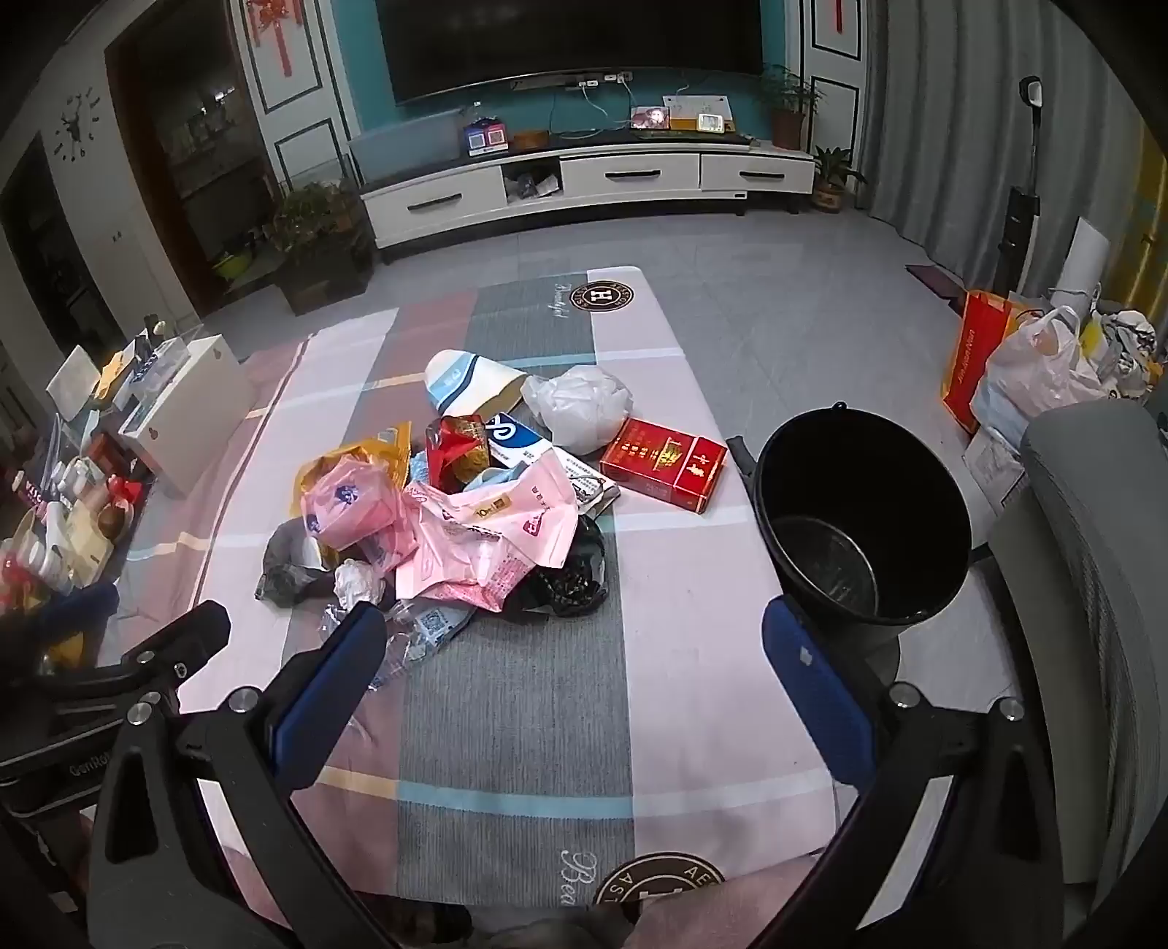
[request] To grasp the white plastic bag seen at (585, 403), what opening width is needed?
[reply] Best guess: 7 centimetres.
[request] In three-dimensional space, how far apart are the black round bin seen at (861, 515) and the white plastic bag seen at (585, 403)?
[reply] 36 centimetres or so.
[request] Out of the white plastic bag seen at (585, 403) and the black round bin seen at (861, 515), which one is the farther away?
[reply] The black round bin is more distant.
